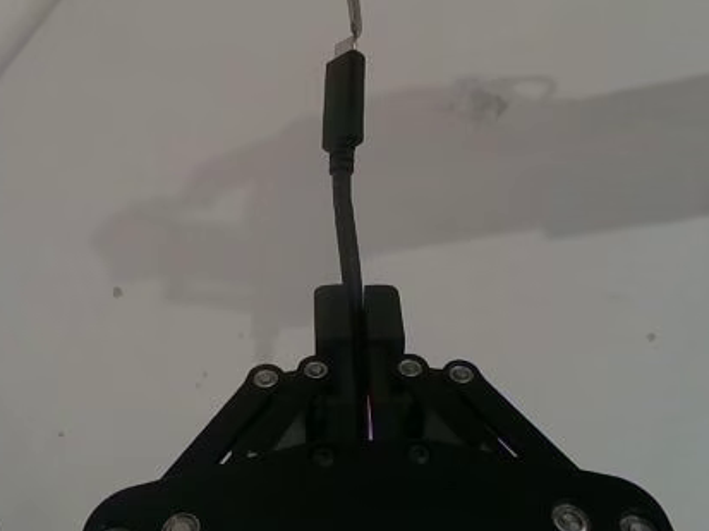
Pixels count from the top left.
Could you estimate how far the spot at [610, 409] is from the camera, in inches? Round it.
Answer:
Roughly 9 inches
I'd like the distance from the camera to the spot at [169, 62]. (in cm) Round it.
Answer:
Roughly 39 centimetres
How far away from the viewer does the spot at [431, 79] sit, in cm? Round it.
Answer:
Roughly 32 centimetres
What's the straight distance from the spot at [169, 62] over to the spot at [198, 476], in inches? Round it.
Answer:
Roughly 13 inches
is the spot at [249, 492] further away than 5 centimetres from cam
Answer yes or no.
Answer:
Yes
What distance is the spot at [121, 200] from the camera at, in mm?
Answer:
Roughly 352 millimetres
